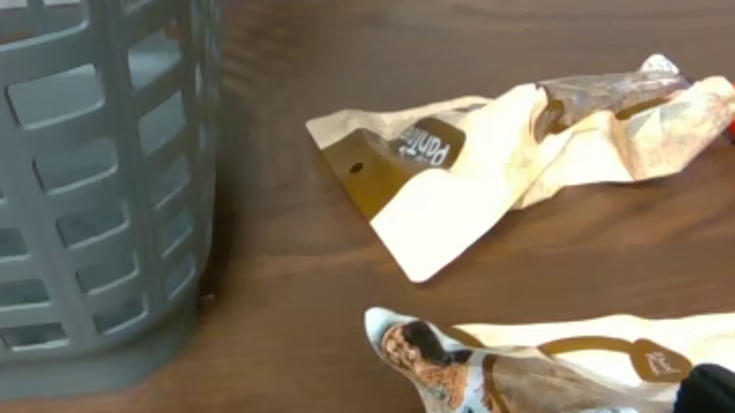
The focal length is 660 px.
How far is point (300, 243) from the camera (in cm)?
32.6
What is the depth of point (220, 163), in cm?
37.9
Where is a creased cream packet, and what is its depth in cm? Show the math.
Position in the image: (448, 163)
Edge pixels: (354, 201), (713, 137)
Span in pixels = sqrt((713 - 354)^2 + (201 - 137)^2) = 365 px
Physical span ≈ 17.9 cm
Distance = focal length * physical span / span in pixels = 660 * 17.9 / 365 = 32.4 cm
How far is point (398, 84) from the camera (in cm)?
44.4
